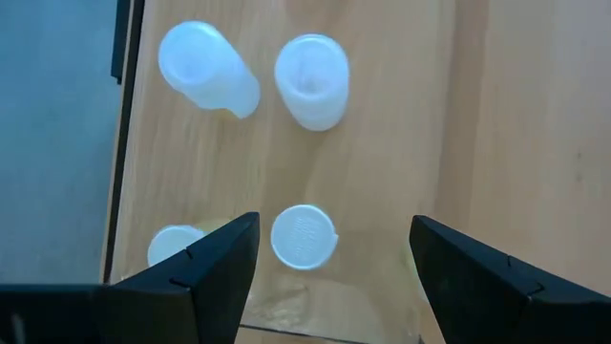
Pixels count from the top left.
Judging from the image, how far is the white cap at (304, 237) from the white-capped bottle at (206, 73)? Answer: 3.3 in.
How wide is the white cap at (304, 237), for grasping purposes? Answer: 1.1 in.
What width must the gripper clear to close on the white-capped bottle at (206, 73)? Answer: 1.2 in.
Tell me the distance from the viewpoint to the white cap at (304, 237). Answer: 5.1 in.
